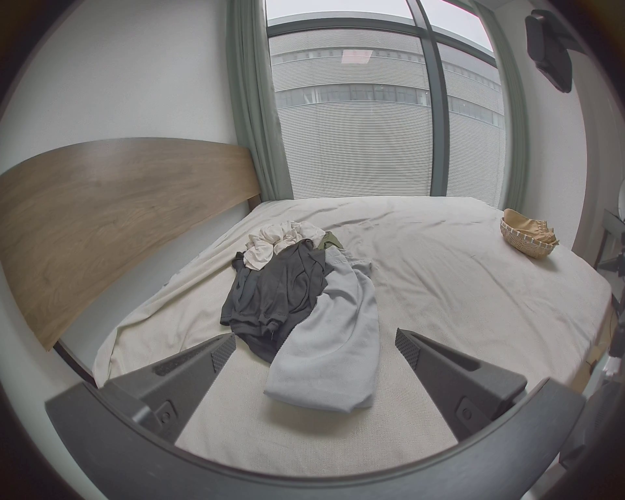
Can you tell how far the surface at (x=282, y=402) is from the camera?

17.1 cm

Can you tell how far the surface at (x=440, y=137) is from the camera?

104.9 cm

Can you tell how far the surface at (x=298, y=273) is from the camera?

37.8 cm

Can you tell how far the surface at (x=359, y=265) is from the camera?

42.9 cm

